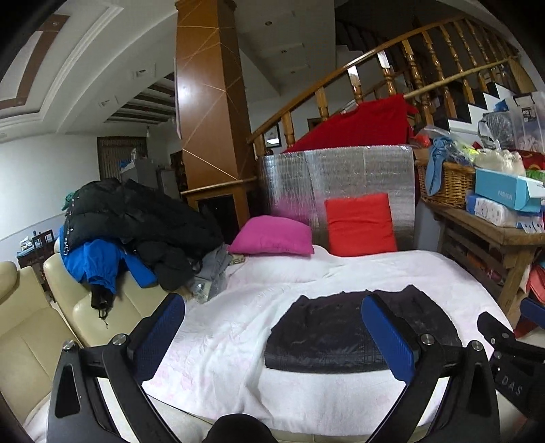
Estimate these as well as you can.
pixel of the white bedcover: (x=221, y=334)
pixel of the black garment: (x=341, y=334)
red cushion pixel: (x=359, y=225)
pixel of the pink cushion: (x=273, y=237)
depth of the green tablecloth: Not in the image.
